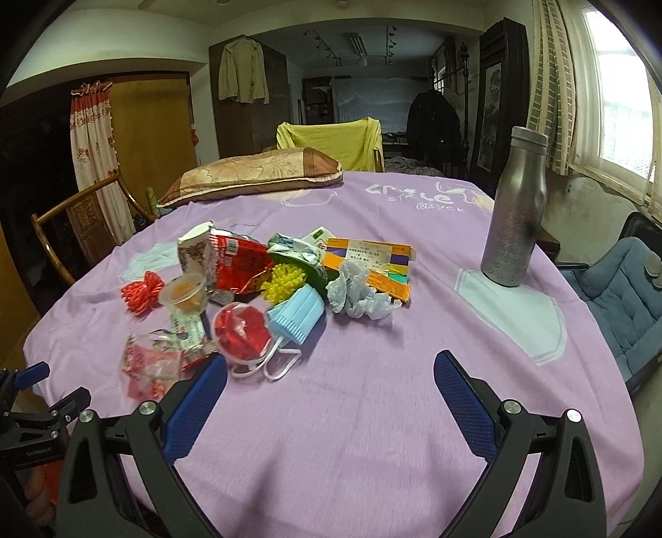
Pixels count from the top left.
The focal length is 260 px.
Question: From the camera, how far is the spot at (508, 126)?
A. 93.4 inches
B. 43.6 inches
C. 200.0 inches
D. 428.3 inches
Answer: B.

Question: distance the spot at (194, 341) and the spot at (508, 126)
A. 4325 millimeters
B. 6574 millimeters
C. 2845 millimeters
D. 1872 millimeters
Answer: D.

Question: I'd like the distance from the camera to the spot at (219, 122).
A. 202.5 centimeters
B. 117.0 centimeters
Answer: A.

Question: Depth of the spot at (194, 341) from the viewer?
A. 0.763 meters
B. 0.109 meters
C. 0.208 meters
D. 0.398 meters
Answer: C.

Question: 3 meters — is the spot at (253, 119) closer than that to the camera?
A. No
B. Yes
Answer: B.

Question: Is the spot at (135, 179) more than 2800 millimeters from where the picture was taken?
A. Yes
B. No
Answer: B.

